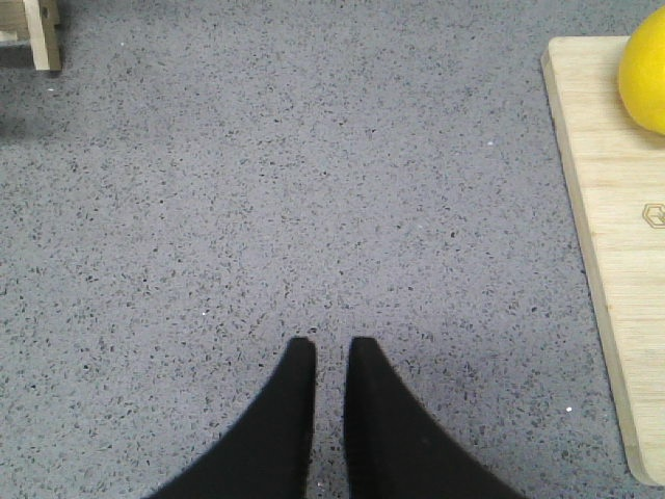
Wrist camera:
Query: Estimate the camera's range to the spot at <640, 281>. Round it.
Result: 11 inches
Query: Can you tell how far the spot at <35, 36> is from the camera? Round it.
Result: 14 inches
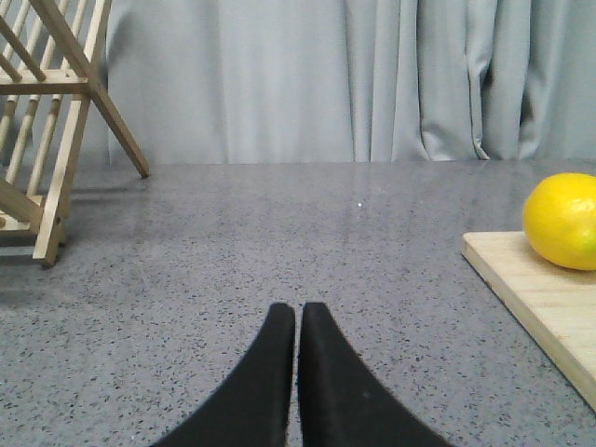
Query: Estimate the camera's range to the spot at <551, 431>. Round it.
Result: 8 inches
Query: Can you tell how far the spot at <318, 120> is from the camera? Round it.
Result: 27 inches
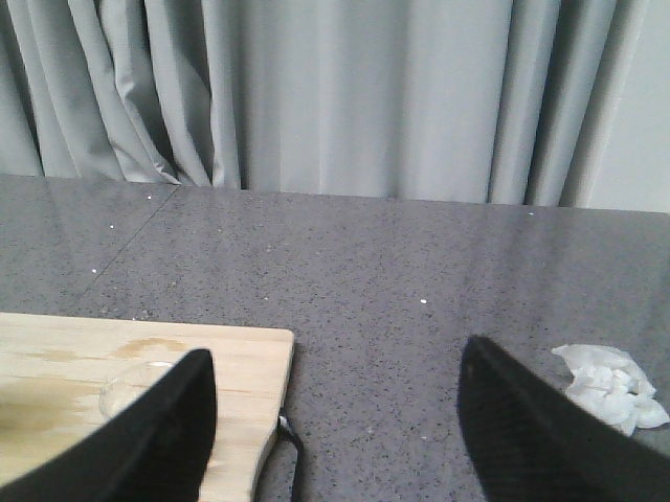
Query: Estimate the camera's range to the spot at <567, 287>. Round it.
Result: 21 inches
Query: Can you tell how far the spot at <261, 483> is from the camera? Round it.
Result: 13 inches
